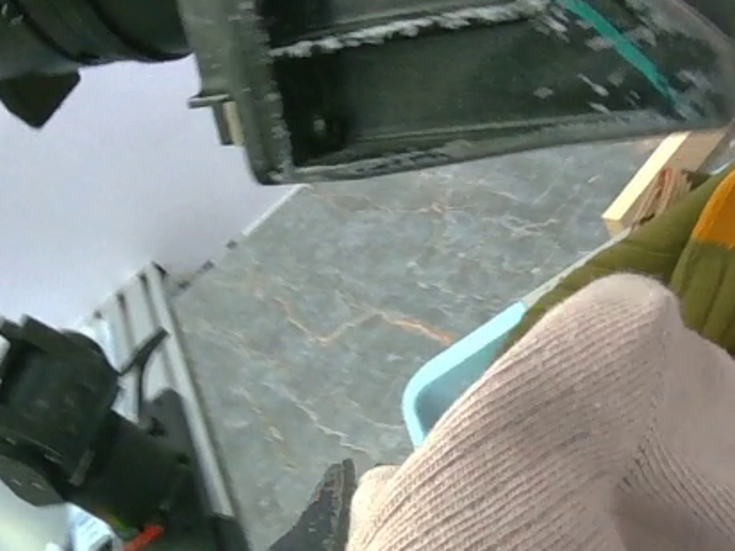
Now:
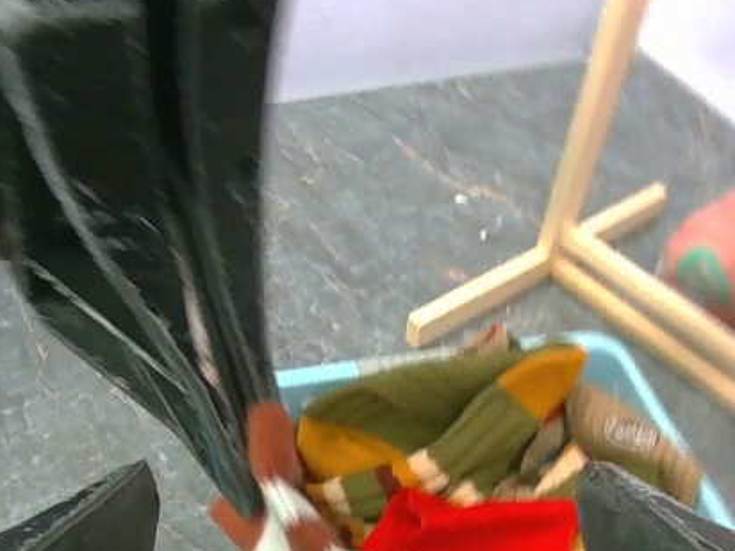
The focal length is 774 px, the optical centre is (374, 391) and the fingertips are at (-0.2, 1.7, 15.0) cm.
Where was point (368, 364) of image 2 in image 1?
[535, 296]
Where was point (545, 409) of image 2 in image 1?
out of view
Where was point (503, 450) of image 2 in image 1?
out of view
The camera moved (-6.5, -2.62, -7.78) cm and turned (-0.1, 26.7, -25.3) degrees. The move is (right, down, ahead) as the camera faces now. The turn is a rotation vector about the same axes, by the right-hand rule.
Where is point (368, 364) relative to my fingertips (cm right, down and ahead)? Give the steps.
Same point in image 1: (535, 296)
Lens distortion: small
Corrected for the turn = (535, 296) rotated by (0.1, -26.7, 25.3) degrees = (206, 293)
Shift in x = 206 - 368 = -162 px
Pixels from centre = 206 - 374 = -168 px
Depth = (focal length * move right - pixels from centre * move ahead) / shift = (774 * (-6.5) - (-168) * (-7.78)) / (-162) = (-5031 - 1307.04) / (-162) = -6338.04 / (-162) = 39.1 cm
Right of the camera = (x - centre x) * depth / focal length = (368 - 374) * 39.1 / 774 = -0.3 cm
Down from the camera = (y - centre y) * depth / focal length = (364 - 391) * 39.1 / 774 = -1.4 cm
Offset = (right, down, depth) - fingertips = (-0.3, -1.4, 39.1) - (-0.2, 1.7, 15.0) = (-0.1, -3.1, 24.1) cm
Between the fingers? no
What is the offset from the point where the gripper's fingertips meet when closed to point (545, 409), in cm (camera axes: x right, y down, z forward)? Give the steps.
Same point in image 1: out of view, so can't triangulate
Estimated depth: about 38.8 cm
Right of the camera = (x - centre x) * depth / focal length = (545 - 374) * 38.8 / 774 = 8.6 cm
Down from the camera = (y - centre y) * depth / focal length = (409 - 391) * 38.8 / 774 = 0.9 cm
Offset = (right, down, depth) - fingertips = (8.6, 0.9, 38.8) - (-0.2, 1.7, 15.0) = (8.8, -0.8, 23.8) cm
Between the fingers? no
